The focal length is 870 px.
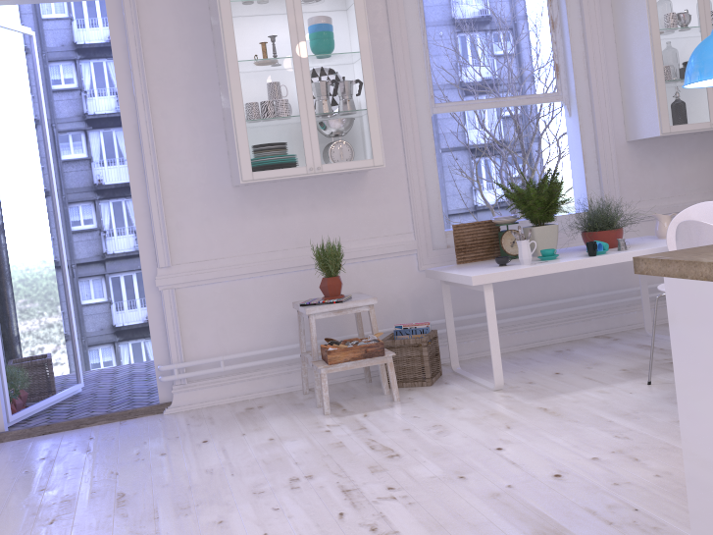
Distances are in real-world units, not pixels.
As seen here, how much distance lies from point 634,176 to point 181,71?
2996mm

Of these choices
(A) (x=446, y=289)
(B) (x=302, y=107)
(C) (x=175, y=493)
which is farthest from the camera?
(A) (x=446, y=289)

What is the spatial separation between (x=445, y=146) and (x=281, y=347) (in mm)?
4362

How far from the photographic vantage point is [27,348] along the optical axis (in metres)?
5.35

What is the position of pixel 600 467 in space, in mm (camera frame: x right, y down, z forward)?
(892, 730, 3178)

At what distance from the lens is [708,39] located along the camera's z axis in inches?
151

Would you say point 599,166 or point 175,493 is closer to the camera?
point 175,493

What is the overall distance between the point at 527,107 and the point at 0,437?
6.27 metres

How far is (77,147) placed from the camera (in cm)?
804

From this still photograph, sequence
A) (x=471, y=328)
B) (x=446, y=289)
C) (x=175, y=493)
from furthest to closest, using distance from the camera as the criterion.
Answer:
1. (x=471, y=328)
2. (x=446, y=289)
3. (x=175, y=493)

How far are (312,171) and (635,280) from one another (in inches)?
94.6

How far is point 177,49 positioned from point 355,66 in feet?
3.41

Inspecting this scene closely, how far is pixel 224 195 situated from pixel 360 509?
2485 mm

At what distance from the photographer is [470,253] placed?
514 cm

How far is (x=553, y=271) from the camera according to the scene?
4.51 m

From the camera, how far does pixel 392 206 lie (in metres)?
5.33

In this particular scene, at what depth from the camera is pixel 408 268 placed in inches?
212

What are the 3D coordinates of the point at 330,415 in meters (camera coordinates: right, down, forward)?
(-0.13, 0.75, 4.47)

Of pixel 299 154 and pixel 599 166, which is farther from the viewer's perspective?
pixel 599 166

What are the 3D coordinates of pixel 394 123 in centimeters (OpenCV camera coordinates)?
(24, -89, 531)

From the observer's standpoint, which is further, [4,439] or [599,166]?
[599,166]

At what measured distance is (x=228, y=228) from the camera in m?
5.09

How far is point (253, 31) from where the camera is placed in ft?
15.3
